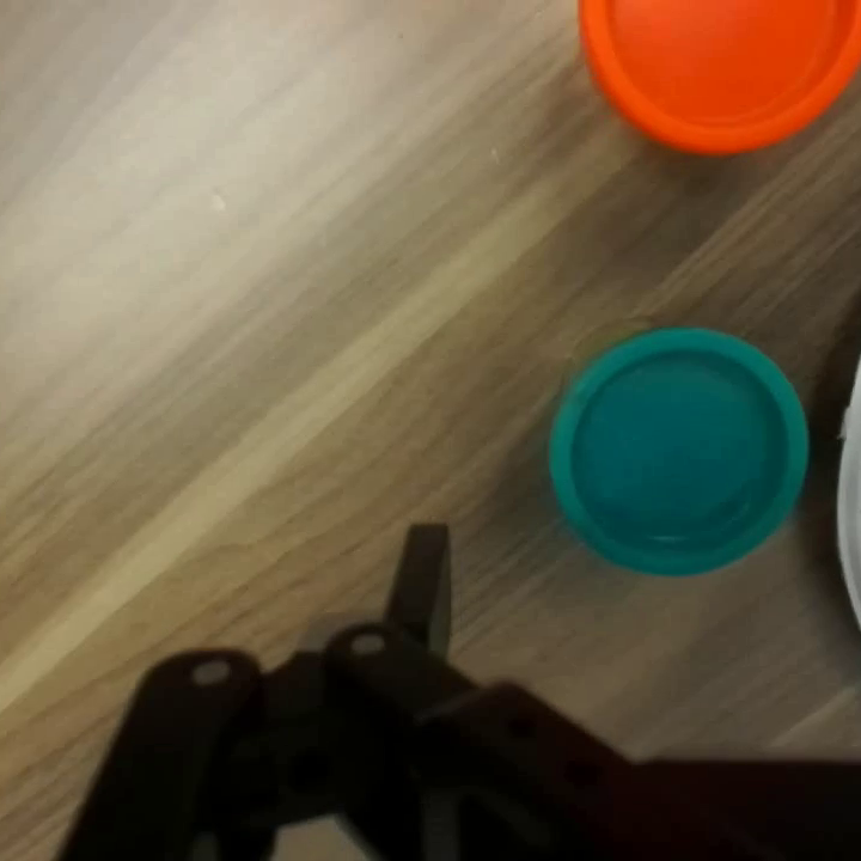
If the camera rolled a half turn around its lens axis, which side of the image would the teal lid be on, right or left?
Left.

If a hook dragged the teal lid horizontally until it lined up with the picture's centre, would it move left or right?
Left.

